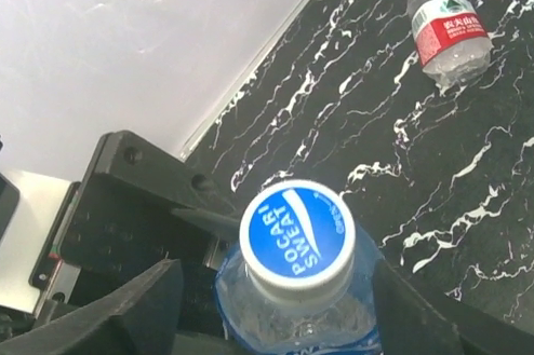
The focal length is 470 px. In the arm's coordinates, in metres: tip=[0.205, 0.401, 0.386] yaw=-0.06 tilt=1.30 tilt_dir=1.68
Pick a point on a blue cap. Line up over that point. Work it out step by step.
Blue cap: pixel (296, 222)
Where the gripper would land: (480, 348)
Offset right in the picture ≈ 0.023 m, ignoring height (the point only appears left of the landing spot because of the viewpoint)
Offset up in the picture ≈ 0.003 m
Picture right, in the arm's axes = (cos(yaw), sin(yaw)) = (cos(-0.06), sin(-0.06)) = (0.998, -0.060)
Picture up, in the arm's axes = (-sin(yaw), cos(yaw)) = (0.060, 0.998)
Move = offset right × picture right + offset up × picture up = 0.023 × (0.998, -0.060) + 0.003 × (0.060, 0.998) = (0.023, 0.002) m
Goal = tip + move = (0.205, 0.401) + (0.023, 0.002) = (0.228, 0.403) m
Length of the move = √(0.023² + 0.002²) = 0.023 m
Already lined up (within 0.02 m)? 0.023 ≥ 0.02, so no
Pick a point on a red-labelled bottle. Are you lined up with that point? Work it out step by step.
Red-labelled bottle: pixel (449, 31)
Where the gripper would land: (480, 348)
Offset right in the picture ≈ 0.029 m, ignoring height (the point only appears left of the landing spot because of the viewpoint)
Offset up in the picture ≈ 0.317 m
Picture right, in the arm's axes = (cos(yaw), sin(yaw)) = (cos(-0.06), sin(-0.06)) = (0.998, -0.060)
Picture up, in the arm's axes = (-sin(yaw), cos(yaw)) = (0.060, 0.998)
Move = offset right × picture right + offset up × picture up = 0.029 × (0.998, -0.060) + 0.317 × (0.060, 0.998) = (0.048, 0.315) m
Goal = tip + move = (0.205, 0.401) + (0.048, 0.315) = (0.253, 0.716) m
Length of the move = √(0.048² + 0.315²) = 0.319 m
Lined up (within 0.02 m)? 0.319 ≥ 0.02, so no
